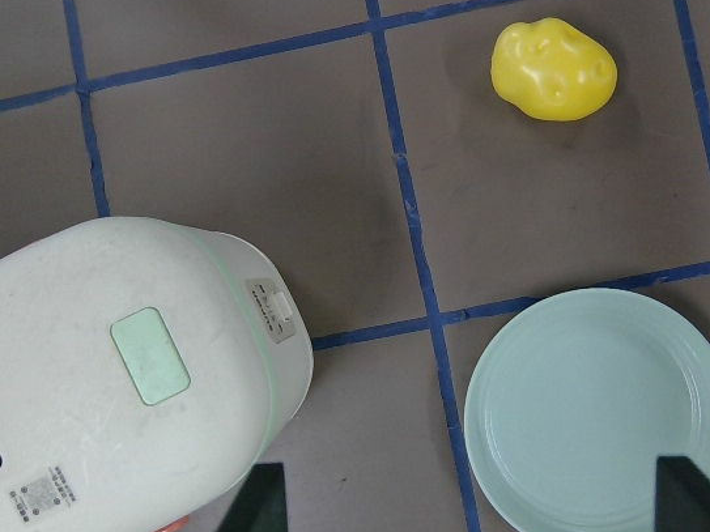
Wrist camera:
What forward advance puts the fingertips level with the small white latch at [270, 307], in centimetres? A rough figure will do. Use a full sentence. The axial distance from the jaws to the small white latch at [270, 307] is 23 cm.
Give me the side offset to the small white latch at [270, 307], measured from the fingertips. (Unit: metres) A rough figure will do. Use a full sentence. The off-center distance of the small white latch at [270, 307] from the gripper centerline is 0.11 m left.
